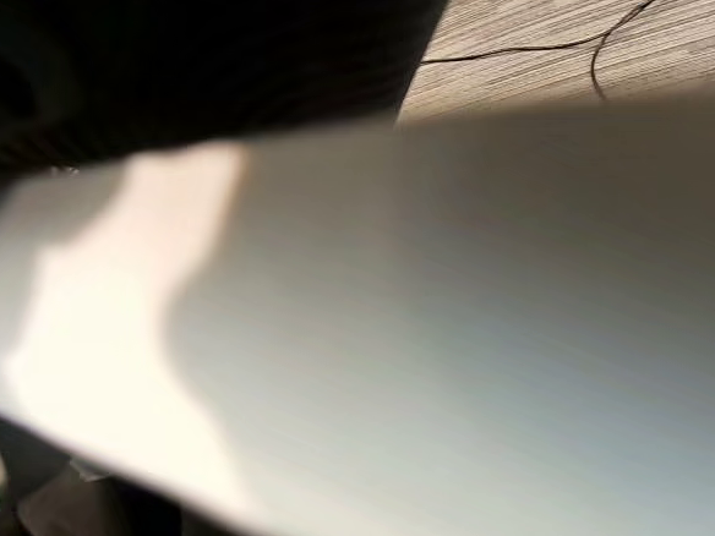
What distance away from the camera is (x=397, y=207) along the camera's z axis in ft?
0.130

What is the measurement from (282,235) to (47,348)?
0.134ft

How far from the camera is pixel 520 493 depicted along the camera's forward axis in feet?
0.200

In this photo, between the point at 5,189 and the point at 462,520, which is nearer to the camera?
the point at 462,520

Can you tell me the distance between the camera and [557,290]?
0.066 m

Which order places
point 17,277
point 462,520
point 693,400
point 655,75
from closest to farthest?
point 462,520, point 693,400, point 17,277, point 655,75

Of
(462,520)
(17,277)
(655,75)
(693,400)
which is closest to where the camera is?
(462,520)

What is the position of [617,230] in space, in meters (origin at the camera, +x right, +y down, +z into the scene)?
(0.040, -0.006, 0.065)

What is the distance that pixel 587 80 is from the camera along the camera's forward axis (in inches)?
23.97

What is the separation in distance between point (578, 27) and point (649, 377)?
732 millimetres

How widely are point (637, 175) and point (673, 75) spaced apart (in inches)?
26.33

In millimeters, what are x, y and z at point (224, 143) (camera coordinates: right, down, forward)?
(-33, -31, 96)

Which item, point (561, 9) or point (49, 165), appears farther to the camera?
point (561, 9)

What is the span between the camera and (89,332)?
50 millimetres

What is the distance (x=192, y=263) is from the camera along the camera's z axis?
0.047 meters

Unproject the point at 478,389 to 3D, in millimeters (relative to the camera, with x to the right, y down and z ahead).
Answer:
(14, 14, 45)

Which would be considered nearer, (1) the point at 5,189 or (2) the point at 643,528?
(2) the point at 643,528

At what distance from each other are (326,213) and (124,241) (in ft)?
0.109

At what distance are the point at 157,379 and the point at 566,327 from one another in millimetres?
61

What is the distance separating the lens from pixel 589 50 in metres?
0.615

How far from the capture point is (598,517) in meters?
0.058

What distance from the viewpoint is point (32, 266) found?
0.220 feet

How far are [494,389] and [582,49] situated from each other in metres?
0.719
